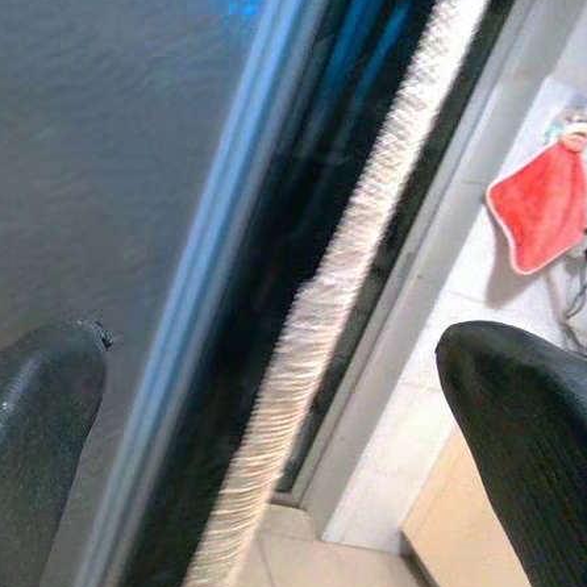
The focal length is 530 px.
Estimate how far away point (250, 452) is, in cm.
12.5
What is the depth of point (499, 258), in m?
1.144
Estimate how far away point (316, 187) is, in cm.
10.9
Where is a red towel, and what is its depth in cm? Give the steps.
Location: (538, 209)
Edges: (524, 165), (586, 229)
Apparent span = sqrt((586 - 524)**2 + (229 - 165)**2) = 89 px
Physical span ~ 19.0 cm
Depth = focal length * physical span / apparent span = 530 * 19.0 / 89 = 113.1 cm
